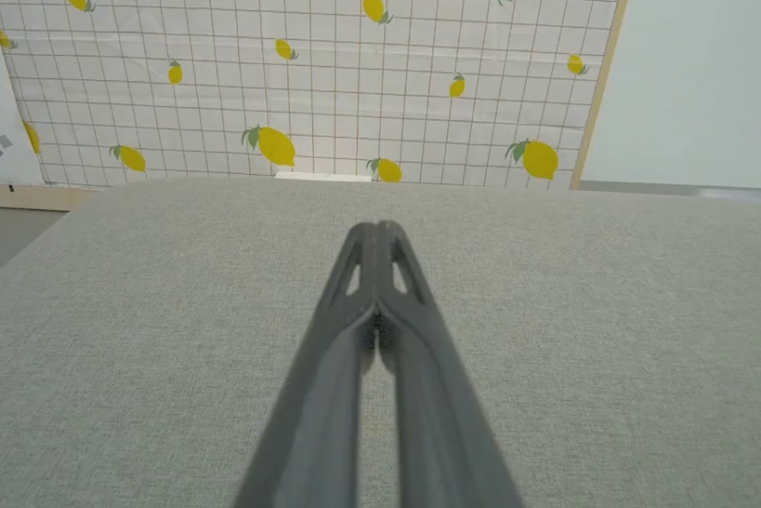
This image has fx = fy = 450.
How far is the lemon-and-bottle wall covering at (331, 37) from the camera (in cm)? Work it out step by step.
Physical size ~ 124.1 cm
Edges: (0, 37), (608, 37)
Size in pixels = 608 - 0 = 608 px
Distance from the camera = focal length * physical size / size in pixels = 450 * 124.1 / 608 = 91.9 cm
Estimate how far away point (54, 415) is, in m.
0.243
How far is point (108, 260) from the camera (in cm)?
36.7
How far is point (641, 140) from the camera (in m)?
1.161
